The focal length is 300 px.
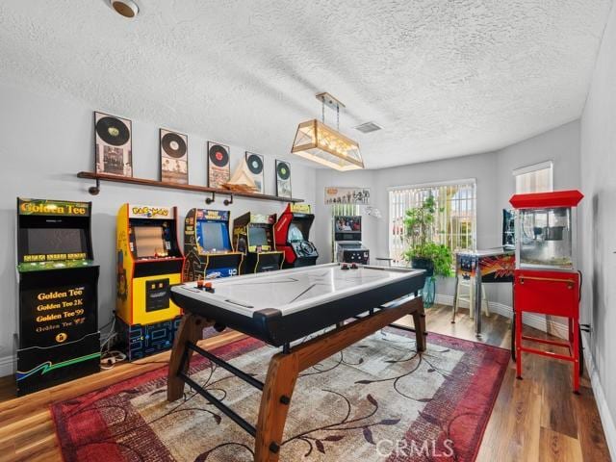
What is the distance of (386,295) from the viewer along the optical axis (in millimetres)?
2402

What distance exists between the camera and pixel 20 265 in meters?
2.40

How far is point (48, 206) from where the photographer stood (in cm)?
255

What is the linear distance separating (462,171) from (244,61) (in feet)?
14.2

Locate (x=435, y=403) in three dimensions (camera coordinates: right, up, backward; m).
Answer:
(0.95, -1.29, -2.21)

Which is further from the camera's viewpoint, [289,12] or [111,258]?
[111,258]

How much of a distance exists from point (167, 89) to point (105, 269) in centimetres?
208

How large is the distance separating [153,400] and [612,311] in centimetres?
317

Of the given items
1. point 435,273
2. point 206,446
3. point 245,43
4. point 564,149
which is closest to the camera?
point 206,446

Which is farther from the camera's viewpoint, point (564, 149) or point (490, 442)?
point (564, 149)

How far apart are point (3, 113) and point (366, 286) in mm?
3575

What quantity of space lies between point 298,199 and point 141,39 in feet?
12.0

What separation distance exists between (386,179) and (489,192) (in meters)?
1.88

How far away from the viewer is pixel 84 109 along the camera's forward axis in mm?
3152

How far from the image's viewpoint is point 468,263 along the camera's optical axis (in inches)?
153

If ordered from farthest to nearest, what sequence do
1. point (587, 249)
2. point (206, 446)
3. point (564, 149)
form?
point (564, 149) → point (587, 249) → point (206, 446)

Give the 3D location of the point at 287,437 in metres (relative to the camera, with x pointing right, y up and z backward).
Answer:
(-0.13, -1.30, -1.86)

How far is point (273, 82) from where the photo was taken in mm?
2625

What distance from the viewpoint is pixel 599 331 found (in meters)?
2.29

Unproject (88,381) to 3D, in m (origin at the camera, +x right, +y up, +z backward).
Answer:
(-1.91, -1.31, -2.56)

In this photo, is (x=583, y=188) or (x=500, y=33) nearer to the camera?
(x=500, y=33)

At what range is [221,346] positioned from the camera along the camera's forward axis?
130 inches

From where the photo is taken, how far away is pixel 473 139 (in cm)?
419
